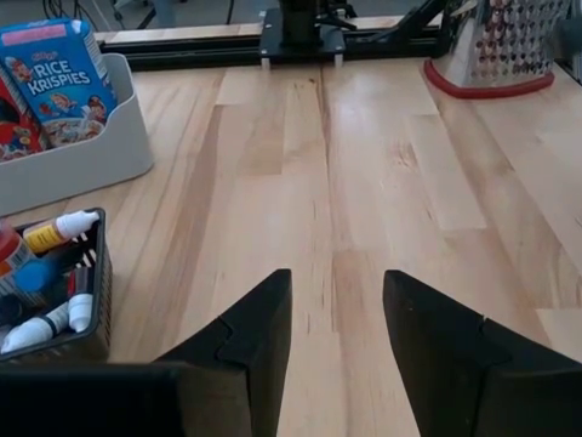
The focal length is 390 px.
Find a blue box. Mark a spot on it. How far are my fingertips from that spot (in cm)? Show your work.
Where the fingertips would meet: pixel (340, 290), depth ≈ 11.0 cm
Blue box: pixel (49, 55), depth ≈ 35.4 cm
Forward = object depth − fingertip depth = 35.4 − 11.0 = 24.4 cm
Right of the fingertips ≈ -24.2 cm
Down from the fingertips ≈ -17.1 cm
Total distance = √(forward² + right² + down²) = √(24.4² + (-24.2)² + (-17.1)²) = 38.4 cm
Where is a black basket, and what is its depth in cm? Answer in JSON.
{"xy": [84, 346], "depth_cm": 23.0}
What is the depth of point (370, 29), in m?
0.615
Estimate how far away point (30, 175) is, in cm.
34.7
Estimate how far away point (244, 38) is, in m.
0.621
